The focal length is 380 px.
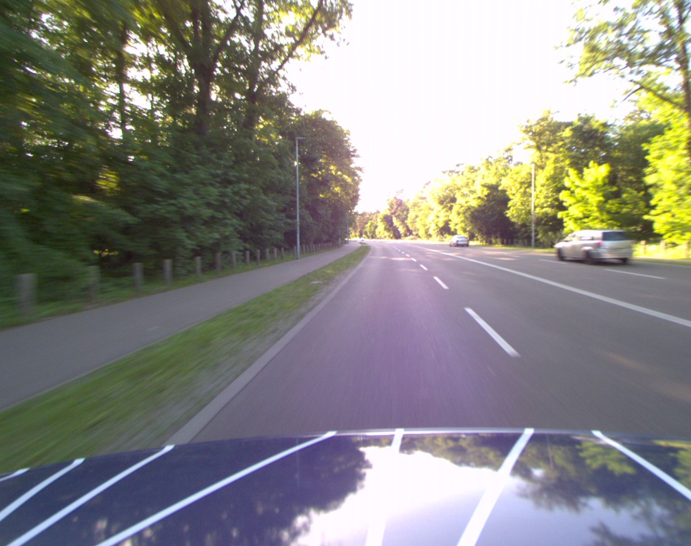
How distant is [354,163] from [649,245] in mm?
48415

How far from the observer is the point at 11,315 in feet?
30.0

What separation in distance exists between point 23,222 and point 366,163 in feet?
137

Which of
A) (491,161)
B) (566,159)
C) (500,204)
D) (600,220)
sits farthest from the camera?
(491,161)

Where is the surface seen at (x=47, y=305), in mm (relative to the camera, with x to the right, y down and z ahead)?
(-6767, 680, 10134)

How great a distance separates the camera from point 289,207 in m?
31.6

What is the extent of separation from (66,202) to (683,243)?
2684cm

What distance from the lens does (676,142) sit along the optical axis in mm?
20219

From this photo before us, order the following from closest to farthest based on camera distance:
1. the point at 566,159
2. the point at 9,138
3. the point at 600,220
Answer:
the point at 9,138, the point at 600,220, the point at 566,159

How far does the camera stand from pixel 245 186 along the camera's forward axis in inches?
708

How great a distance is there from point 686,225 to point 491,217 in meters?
29.0

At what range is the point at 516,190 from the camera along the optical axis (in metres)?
39.0

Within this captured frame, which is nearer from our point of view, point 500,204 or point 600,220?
point 600,220

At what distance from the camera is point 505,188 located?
47.5 metres

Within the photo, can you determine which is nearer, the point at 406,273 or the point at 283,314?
the point at 283,314

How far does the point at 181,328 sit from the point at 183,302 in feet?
10.8

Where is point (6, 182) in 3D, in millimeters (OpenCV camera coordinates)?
(-7365, -2076, 9530)

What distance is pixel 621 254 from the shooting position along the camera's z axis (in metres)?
12.5

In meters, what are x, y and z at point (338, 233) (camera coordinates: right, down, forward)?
(-0.48, -5.51, 53.40)

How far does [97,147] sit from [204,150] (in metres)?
7.83

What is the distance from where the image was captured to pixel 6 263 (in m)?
10.1

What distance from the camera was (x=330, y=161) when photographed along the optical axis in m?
41.3

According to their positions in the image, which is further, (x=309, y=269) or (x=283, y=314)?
(x=309, y=269)
